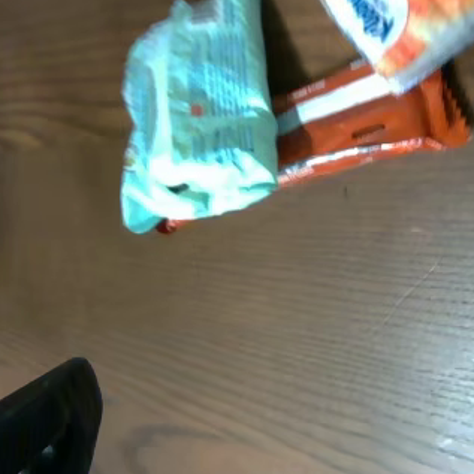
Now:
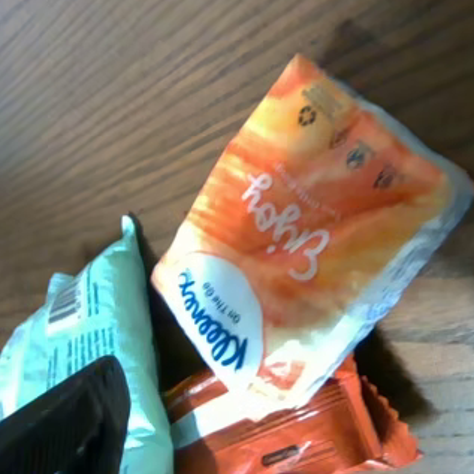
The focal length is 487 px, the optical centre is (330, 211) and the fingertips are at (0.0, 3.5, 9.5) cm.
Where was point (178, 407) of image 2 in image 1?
[282, 107]
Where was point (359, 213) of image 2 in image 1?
out of view
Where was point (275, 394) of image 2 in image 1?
[402, 61]
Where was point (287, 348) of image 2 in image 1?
[420, 31]
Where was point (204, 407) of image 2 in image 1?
[305, 105]
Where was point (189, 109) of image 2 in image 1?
out of view
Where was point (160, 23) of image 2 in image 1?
out of view
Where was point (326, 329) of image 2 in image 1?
[449, 25]
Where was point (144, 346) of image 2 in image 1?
[262, 56]
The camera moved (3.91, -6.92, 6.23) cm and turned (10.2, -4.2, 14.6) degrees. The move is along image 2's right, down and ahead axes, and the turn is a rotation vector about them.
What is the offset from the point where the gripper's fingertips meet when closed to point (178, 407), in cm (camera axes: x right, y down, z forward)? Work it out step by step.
In image 1: (282, 107)
Lens distortion: small
Without the rotation = (282, 107) rotated by (-10.2, 4.2, -14.6) degrees = (305, 205)
Parallax in y = 205 − 407 = -202 px
Pixels from centre = 205 − 211 = -6 px
Depth = (focal length × move down − pixels from centre × move ahead) / parallax = (487 × (-6.92) − (-6) × 6.23) / (-202) = (-3370.04 − (-37.38)) / (-202) = -3332.66 / (-202) = 16.5 cm
Right of the camera = (x − centre x) × depth / focal length = (178 − 330) × 16.5 / 487 = -5.1 cm
Down from the camera = (y − centre y) × depth / focal length = (407 − 211) × 16.5 / 487 = 6.6 cm
Offset = (right, down, depth) − fingertips = (-5.1, 6.6, 16.5) − (0.0, 3.5, 9.5) = (-5.1, 3.1, 7.0) cm
Between the fingers? no
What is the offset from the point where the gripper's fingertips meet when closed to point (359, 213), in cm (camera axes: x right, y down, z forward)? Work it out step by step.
In image 1: out of view, so can't triangulate
Estimated depth ≈ 10.2 cm
Right of the camera = (x − centre x) × depth / focal length = (359 − 330) × 10.2 / 487 = 0.6 cm
Down from the camera = (y − centre y) × depth / focal length = (213 − 211) × 10.2 / 487 = 0.0 cm
Offset = (right, down, depth) − fingertips = (0.6, 0.0, 10.2) − (0.0, 3.5, 9.5) = (0.6, -3.5, 0.7) cm
Between the fingers? no
